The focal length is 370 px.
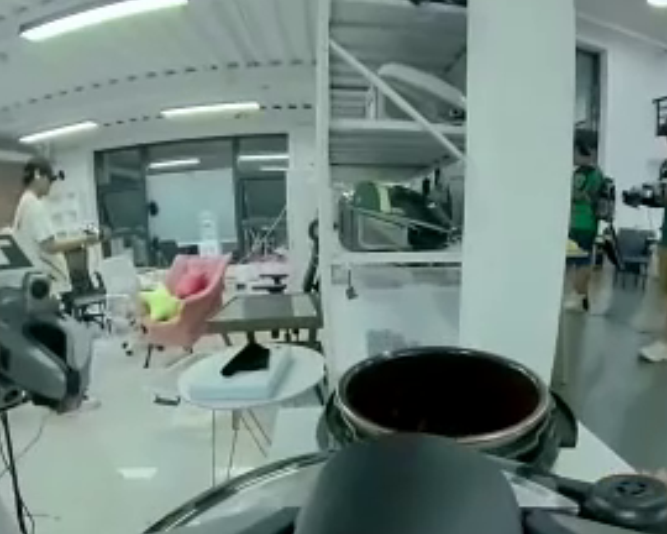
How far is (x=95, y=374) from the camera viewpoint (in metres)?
3.086

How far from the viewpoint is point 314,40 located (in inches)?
144.96

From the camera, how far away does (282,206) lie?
6.150 metres

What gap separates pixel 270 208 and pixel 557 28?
18.118 ft

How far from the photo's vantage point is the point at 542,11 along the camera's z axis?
874 millimetres

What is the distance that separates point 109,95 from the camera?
180.07 inches

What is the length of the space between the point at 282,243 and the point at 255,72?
2654mm

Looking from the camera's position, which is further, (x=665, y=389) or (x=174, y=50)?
(x=174, y=50)

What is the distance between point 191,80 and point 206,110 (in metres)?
0.419

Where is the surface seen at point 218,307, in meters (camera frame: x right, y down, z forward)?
(-1.004, 0.335, 3.283)

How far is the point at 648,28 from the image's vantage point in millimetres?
4843

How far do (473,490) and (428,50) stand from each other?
1762 millimetres

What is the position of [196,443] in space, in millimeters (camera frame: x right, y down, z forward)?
(-799, 946, 1939)

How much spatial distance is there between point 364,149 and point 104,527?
6.490 feet

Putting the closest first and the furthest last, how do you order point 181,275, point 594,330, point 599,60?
point 594,330 < point 181,275 < point 599,60

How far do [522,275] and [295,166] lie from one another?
526.1cm

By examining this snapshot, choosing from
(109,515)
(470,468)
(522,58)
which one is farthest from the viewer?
(109,515)

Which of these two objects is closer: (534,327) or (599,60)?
(534,327)

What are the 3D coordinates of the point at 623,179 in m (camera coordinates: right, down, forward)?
(5.241, -1.872, 5.683)

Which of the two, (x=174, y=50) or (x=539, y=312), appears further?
(x=174, y=50)

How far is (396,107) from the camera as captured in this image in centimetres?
127.0

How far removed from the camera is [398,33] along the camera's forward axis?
1.358m

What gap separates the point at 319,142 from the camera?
1.163 m
